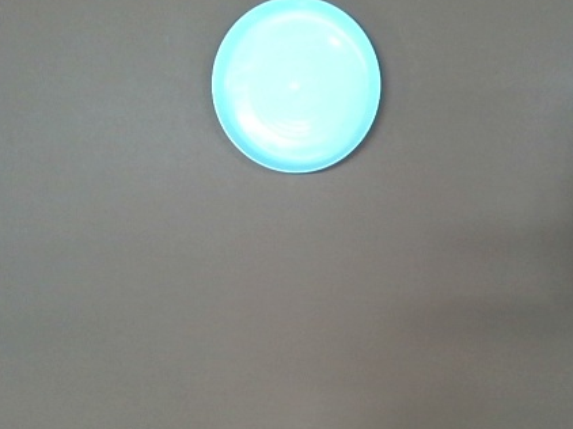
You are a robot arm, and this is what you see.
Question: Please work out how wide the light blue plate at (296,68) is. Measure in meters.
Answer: 0.187 m, roughly.

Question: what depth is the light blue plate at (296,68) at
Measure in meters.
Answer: Close to 0.582 m.

